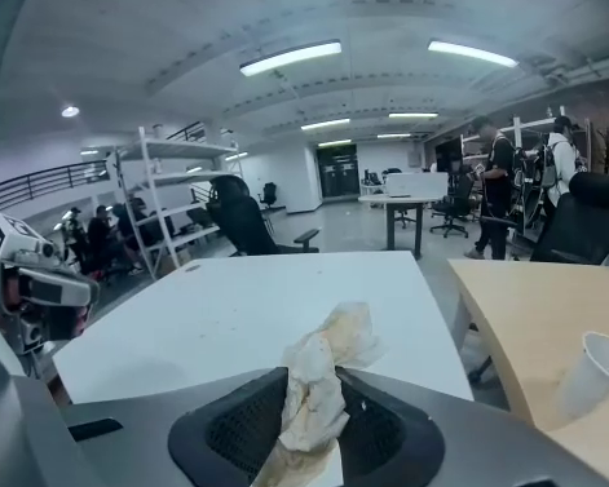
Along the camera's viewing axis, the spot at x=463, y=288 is 0.317 meters out.
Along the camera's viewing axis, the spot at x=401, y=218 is 3.724 meters out.
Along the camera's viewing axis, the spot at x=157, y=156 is 2.308 meters out.
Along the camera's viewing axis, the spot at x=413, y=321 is 0.250 meters out.
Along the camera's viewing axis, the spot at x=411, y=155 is 5.372 meters out.
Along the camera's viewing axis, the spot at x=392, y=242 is 2.187 meters out.
